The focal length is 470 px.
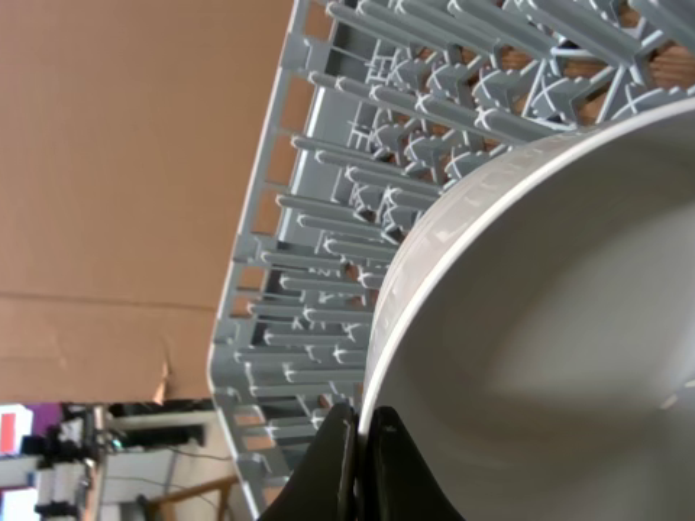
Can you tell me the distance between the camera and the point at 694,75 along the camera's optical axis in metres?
0.208

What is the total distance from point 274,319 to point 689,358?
415 mm

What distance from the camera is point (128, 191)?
0.547 metres

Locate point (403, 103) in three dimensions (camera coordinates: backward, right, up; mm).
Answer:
(-298, 36, 100)

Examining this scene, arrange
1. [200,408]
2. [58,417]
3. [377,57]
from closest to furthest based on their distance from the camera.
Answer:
1. [377,57]
2. [58,417]
3. [200,408]

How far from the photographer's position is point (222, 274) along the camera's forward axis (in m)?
0.631

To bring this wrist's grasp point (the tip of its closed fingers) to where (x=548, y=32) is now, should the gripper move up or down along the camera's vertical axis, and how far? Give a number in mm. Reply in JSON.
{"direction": "up", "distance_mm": 170}

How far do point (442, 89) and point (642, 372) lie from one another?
0.812ft

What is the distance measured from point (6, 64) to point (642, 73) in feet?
1.757

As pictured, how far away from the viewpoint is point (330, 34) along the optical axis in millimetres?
420

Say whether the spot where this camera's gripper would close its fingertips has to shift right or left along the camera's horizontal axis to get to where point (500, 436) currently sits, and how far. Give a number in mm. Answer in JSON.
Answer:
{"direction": "right", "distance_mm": 47}

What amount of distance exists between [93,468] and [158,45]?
6.432 ft

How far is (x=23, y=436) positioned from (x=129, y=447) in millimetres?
858

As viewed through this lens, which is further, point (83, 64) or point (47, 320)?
point (47, 320)

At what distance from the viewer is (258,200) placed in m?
0.452

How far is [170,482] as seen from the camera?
300.7 cm

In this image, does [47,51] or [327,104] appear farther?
[47,51]

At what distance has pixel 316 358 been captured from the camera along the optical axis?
0.450m

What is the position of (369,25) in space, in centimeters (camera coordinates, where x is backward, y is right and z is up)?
(-37.9, 1.8, 19.0)

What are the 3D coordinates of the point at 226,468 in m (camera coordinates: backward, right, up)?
(-2.797, -0.713, -1.229)

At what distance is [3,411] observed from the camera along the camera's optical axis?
206.1 cm

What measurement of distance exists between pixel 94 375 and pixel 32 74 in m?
0.356

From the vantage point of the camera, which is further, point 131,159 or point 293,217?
point 131,159

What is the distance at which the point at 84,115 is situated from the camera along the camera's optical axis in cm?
50.1

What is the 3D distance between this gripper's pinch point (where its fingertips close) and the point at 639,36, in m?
0.240

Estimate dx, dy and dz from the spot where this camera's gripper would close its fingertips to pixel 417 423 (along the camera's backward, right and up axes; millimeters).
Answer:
(-42, 18, -14)

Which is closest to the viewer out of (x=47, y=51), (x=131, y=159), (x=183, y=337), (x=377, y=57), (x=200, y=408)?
(x=377, y=57)
